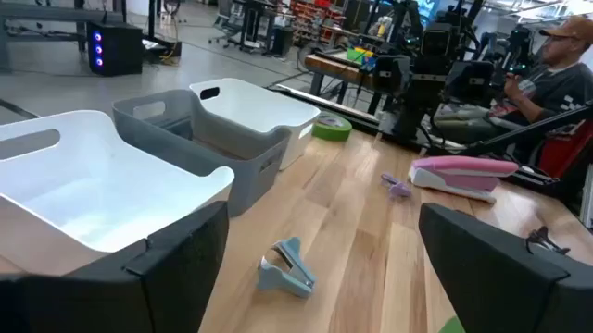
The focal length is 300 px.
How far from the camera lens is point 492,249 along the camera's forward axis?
0.072m

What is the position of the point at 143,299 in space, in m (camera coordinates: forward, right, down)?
(0.059, -0.031, 0.026)

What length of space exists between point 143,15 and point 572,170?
499.2cm

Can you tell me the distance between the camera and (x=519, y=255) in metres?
0.067

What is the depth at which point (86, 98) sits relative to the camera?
8.490 feet

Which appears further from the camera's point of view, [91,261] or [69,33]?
[69,33]

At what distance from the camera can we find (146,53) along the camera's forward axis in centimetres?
388.3

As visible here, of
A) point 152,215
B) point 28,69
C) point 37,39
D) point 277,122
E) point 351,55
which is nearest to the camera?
point 152,215

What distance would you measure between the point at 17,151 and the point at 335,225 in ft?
1.124

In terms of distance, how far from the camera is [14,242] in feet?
0.717

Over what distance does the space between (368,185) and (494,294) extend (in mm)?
439

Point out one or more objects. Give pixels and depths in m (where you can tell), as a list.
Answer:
- person [556, 75]
- pale blue stapler remover [292, 265]: 0.286 m

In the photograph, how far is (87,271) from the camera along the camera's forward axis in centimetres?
6.0

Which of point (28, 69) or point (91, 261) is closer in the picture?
point (91, 261)

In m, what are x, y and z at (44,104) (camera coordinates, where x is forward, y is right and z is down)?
(2.303, -1.977, -0.500)

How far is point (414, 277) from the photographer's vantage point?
1.108ft

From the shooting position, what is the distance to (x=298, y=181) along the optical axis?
0.464 m

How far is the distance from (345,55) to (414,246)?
1.905 meters
